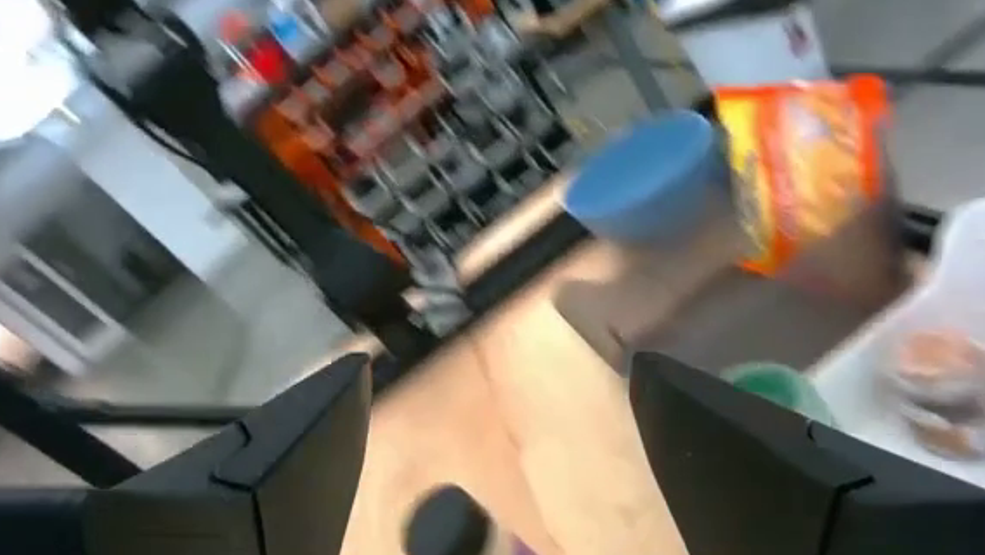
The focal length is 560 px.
Question: Which horizontal and vertical shift centers the end effector on the orange packet at (798, 144)?
Answer: right 7.9 inches, up 0.5 inches

Question: Going 13 inches along the direction the fingers point: short of the orange packet at (798, 144) still?
Answer: no

